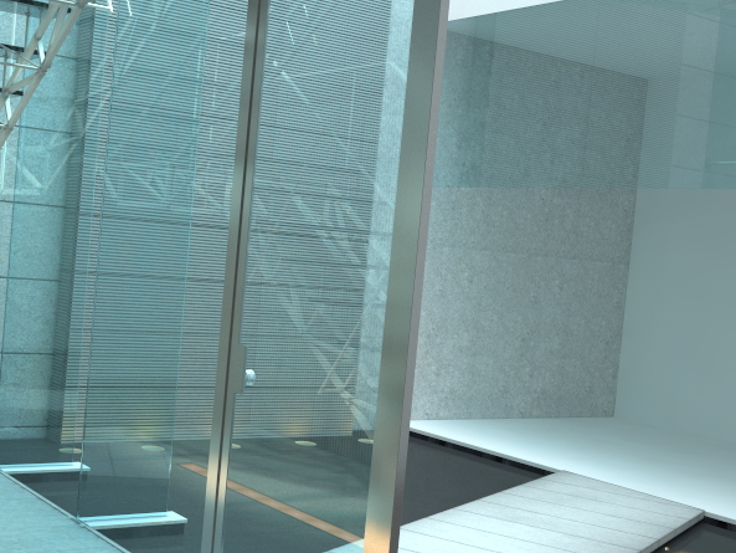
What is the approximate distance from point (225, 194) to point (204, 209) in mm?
131

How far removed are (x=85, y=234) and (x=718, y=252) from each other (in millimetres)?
5470

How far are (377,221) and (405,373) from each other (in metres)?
0.39

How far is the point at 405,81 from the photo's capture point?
2685mm

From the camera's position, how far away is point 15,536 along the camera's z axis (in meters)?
3.78

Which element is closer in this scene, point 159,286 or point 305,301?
point 305,301

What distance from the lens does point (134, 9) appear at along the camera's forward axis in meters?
3.90

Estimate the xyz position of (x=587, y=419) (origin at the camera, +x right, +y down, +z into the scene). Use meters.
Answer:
(1.66, 1.09, 8.55)

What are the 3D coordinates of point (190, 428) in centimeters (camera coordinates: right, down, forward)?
(-56, 48, 341)

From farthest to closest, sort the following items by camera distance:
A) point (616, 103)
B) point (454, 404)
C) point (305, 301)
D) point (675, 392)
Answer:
1. point (675, 392)
2. point (454, 404)
3. point (616, 103)
4. point (305, 301)

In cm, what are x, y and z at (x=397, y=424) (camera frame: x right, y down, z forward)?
(7, 35, 262)

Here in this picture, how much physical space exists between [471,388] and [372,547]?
527cm

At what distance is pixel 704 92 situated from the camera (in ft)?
18.7

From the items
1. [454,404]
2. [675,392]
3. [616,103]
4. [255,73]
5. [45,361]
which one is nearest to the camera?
[255,73]

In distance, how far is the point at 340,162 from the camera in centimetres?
287

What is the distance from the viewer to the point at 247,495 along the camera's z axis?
312cm

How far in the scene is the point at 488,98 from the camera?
22.6 ft

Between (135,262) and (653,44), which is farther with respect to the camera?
(653,44)

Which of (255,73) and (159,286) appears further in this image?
(159,286)

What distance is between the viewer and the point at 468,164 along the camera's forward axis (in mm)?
6993

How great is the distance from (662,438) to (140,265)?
17.1 feet

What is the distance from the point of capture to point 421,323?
7.56 m

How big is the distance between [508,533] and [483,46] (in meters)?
3.42
